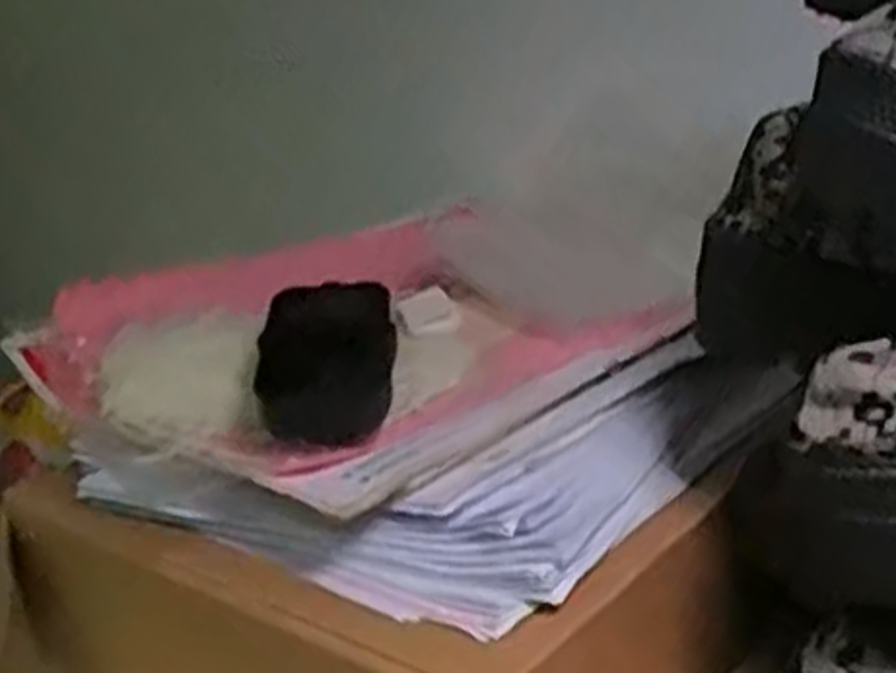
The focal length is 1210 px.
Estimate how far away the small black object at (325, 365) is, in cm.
49.0
